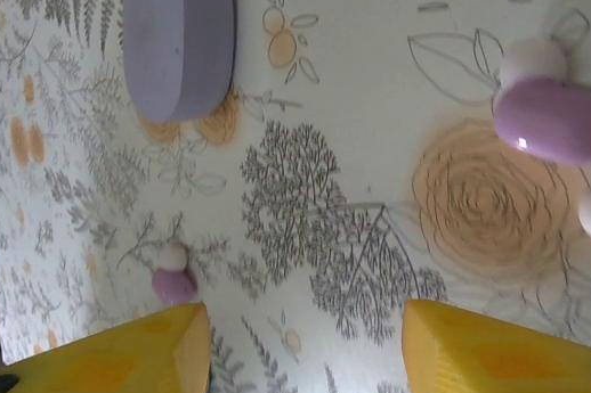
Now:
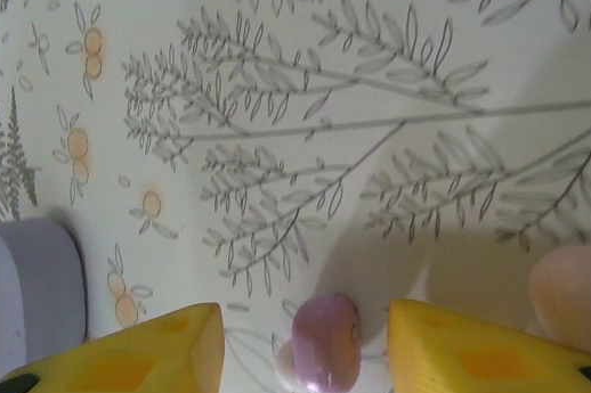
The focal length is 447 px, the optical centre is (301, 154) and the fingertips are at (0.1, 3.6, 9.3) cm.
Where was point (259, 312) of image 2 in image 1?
[463, 6]
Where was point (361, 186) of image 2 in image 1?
out of view
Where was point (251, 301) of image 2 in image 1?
out of view
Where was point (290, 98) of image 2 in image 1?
out of view
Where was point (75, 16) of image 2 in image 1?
out of view
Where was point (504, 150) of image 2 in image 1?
out of view
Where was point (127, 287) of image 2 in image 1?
[286, 21]
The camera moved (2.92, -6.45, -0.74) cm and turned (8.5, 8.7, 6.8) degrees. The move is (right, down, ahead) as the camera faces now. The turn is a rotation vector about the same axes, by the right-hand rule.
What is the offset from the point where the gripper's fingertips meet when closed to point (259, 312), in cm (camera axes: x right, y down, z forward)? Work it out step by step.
In image 1: (463, 6)
Lens distortion: small
With the camera's turn undone = (463, 6) rotated by (-8.5, -8.7, -6.8) degrees = (372, 68)
Disparity in y = 68 − 312 = -244 px
Pixels from centre = 68 − 154 = -86 px
Depth = (focal length × move down − pixels from centre × move ahead) / disparity = (447 × (-6.45) − (-86) × (-0.74)) / (-244) = (-2883.15 − 63.64) / (-244) = -2946.79 / (-244) = 12.1 cm
Right of the camera = (x − centre x) × depth / focal length = (259 − 301) × 12.1 / 447 = -1.1 cm
Down from the camera = (y − centre y) × depth / focal length = (312 − 154) × 12.1 / 447 = 4.3 cm
From the fingertips = (right, down, depth) − fingertips = (-1.1, 4.3, 12.1) − (0.1, 3.6, 9.3) = (-1.2, 0.7, 2.8) cm
Is that point where the fingertips would close? no
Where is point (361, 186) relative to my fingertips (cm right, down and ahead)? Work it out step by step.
In image 1: out of view, so can't triangulate
Estimated depth ≈ 10.0 cm
Right of the camera = (x − centre x) × depth / focal length = (361 − 301) × 10.0 / 447 = 1.3 cm
Down from the camera = (y − centre y) × depth / focal length = (186 − 154) × 10.0 / 447 = 0.7 cm
From the fingertips = (right, down, depth) − fingertips = (1.3, 0.7, 10.0) − (0.1, 3.6, 9.3) = (1.2, -2.9, 0.7) cm
Is that point where the fingertips would close? no
